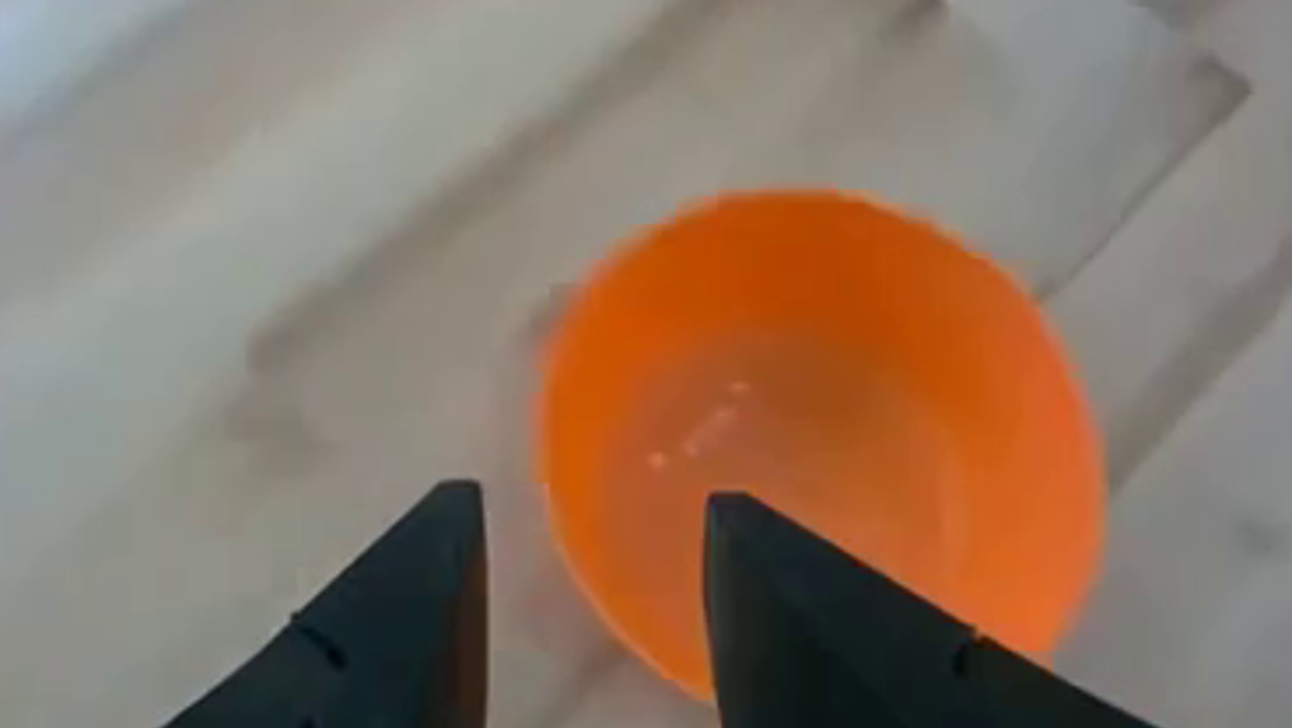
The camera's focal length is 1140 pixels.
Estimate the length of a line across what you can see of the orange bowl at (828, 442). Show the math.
Real size ≈ 12.1 cm
Edge pixels: (539, 469), (1084, 398)
Size in the image = √((1084 - 539)² + (469 - 398)²) = 550 px
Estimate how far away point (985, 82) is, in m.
0.33
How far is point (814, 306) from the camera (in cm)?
28.2
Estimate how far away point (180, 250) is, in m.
0.30
